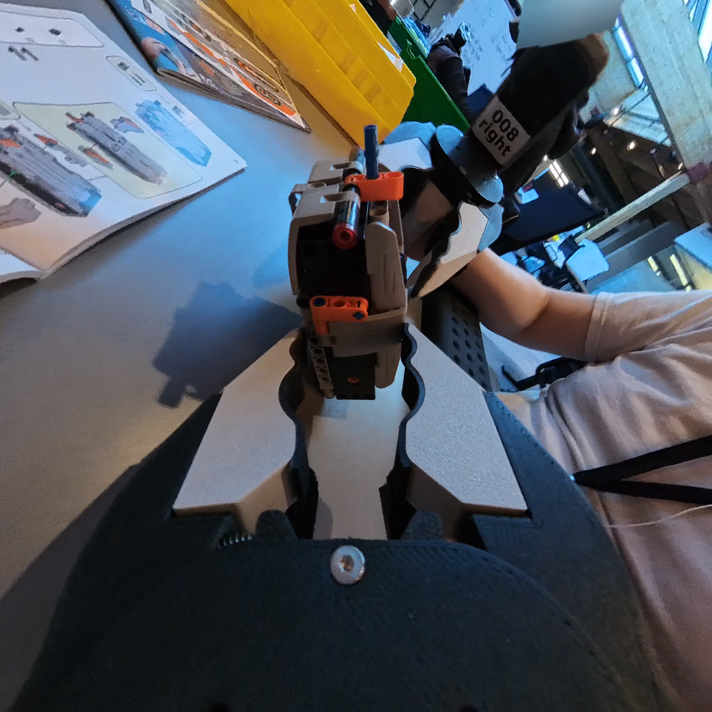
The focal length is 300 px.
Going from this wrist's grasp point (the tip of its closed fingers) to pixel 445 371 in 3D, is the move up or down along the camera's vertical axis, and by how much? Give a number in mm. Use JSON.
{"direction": "down", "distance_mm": 19}

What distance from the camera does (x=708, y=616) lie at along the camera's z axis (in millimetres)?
229

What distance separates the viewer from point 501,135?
0.227m

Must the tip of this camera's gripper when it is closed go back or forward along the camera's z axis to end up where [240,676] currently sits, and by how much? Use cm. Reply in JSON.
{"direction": "back", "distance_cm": 11.3}

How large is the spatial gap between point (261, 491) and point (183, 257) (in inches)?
5.95

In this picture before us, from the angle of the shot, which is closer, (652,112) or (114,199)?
(114,199)

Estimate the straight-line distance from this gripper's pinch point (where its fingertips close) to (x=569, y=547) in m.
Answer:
0.116

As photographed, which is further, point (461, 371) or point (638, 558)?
point (638, 558)

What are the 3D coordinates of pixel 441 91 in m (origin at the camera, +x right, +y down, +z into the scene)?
(0.181, -0.565, 0.637)

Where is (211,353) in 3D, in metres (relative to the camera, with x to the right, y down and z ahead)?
(-0.073, -0.001, 0.151)

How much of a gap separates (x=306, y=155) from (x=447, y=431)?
0.362 meters

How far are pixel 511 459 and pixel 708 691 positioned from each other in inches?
13.86

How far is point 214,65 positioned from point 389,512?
40.9 cm

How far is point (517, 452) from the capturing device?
0.074 m

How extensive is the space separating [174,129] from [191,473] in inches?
9.72

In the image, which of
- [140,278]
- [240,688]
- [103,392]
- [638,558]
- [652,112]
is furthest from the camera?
[652,112]

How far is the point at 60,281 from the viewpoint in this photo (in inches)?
4.81

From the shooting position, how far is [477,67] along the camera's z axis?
2.787 metres

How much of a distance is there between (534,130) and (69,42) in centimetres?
30.1

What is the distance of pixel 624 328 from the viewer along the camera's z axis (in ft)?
1.254

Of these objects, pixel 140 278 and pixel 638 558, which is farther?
pixel 638 558

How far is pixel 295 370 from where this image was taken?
10.7 centimetres

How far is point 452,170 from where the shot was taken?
22.0 cm

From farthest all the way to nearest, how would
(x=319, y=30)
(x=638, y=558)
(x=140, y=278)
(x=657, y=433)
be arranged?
(x=319, y=30) → (x=657, y=433) → (x=638, y=558) → (x=140, y=278)

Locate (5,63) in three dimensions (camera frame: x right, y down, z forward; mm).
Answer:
(-171, -142, 145)

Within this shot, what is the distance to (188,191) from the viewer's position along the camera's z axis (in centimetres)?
18.8

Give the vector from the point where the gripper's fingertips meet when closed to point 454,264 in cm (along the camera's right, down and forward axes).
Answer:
(6.3, -4.4, 3.6)
